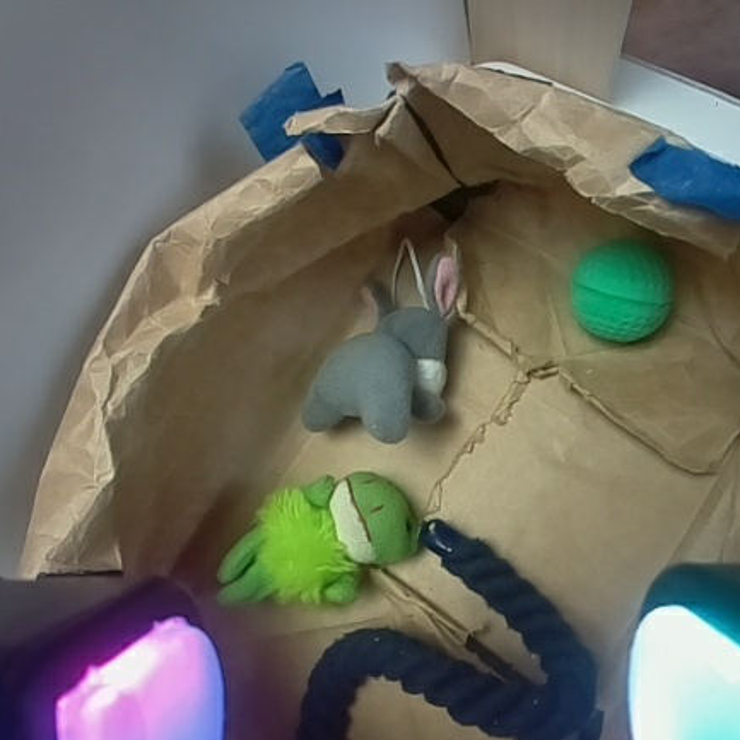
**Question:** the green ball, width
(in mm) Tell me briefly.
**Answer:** I'd estimate 38 millimetres.

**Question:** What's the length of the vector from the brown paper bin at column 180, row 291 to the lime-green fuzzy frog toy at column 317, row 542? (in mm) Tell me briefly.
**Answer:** Around 101 millimetres.

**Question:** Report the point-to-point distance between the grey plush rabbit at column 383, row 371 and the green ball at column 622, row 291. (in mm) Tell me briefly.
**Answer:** Looks like 96 millimetres.

